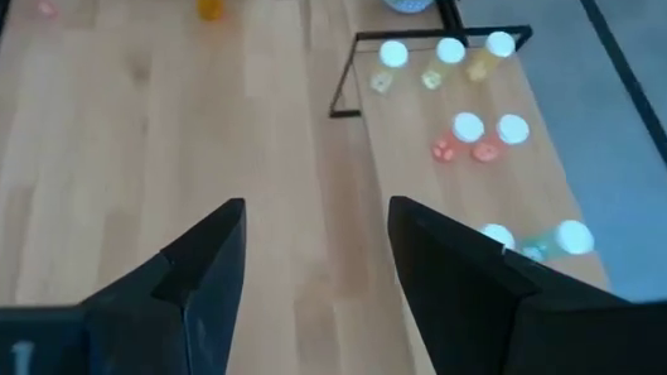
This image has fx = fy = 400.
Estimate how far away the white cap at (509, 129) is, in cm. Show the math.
Physical size ≈ 2.9 cm
Opposite edges: (497, 129), (528, 129)
Size in pixels = 528 − 497 = 31 px
Distance = focal length × physical size / size in pixels = 400 × 2.9 / 31 = 37.4 cm
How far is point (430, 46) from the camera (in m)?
0.472
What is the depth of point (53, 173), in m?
0.542
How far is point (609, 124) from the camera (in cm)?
155.4
